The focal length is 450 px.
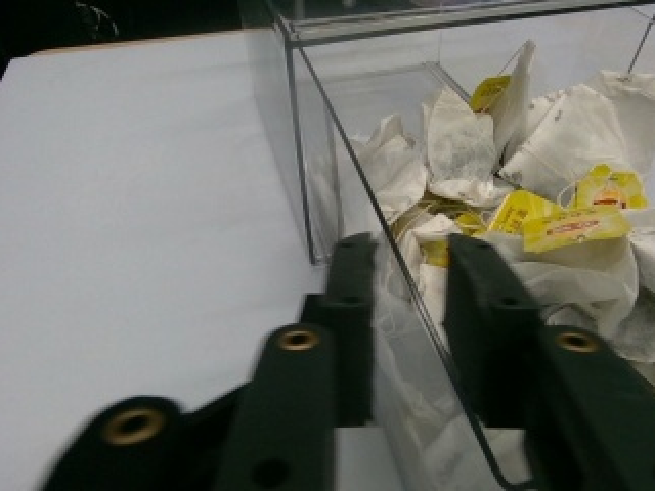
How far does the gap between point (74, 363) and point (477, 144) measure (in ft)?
0.632

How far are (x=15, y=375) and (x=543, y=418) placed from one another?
210 millimetres

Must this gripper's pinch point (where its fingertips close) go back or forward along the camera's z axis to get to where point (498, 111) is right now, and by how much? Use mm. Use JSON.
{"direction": "forward", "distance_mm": 70}

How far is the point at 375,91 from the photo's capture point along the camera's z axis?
0.344m

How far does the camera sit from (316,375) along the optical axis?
0.063m

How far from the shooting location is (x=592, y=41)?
18.5cm

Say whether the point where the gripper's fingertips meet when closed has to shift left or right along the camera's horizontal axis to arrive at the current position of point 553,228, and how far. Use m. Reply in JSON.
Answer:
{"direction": "right", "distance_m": 0.044}

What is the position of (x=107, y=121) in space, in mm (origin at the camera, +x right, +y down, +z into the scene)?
(-156, -88, 330)

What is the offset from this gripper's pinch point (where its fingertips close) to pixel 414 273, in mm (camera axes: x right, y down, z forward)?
(8, 1, 26)

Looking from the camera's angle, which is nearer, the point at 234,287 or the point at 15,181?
the point at 234,287

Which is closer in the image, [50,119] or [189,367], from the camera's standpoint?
[189,367]

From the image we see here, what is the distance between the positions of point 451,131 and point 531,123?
33 millimetres

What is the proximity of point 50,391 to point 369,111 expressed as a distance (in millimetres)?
252

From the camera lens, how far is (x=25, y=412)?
7.23 inches

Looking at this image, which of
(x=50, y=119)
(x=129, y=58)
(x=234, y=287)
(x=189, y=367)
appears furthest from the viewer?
(x=129, y=58)

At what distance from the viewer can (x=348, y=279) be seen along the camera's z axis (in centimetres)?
8.7

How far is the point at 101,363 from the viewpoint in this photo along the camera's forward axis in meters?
0.196

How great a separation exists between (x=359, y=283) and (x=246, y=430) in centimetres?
3.8

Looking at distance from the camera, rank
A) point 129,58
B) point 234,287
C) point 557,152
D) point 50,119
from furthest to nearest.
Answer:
point 129,58 → point 50,119 → point 234,287 → point 557,152

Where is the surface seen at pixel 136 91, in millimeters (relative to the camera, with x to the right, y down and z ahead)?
(-148, -121, 360)

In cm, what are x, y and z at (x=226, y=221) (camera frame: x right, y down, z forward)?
(-5.5, -1.3, 25.2)

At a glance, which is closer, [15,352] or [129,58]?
[15,352]

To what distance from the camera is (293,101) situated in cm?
15.6

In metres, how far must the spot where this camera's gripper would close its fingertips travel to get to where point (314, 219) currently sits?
0.095

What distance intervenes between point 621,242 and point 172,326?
0.180m

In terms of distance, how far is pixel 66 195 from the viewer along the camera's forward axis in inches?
10.81

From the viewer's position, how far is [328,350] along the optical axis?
0.068 metres
